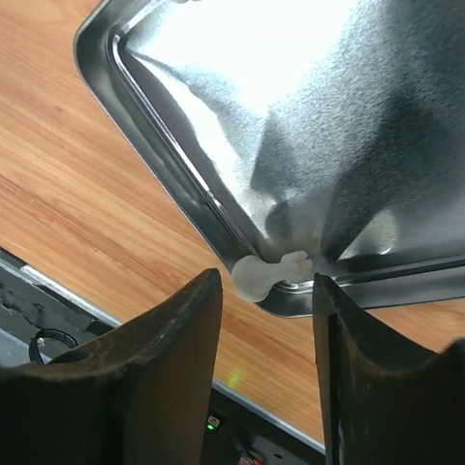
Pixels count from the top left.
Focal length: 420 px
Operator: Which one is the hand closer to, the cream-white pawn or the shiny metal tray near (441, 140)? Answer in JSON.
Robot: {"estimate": "cream-white pawn"}
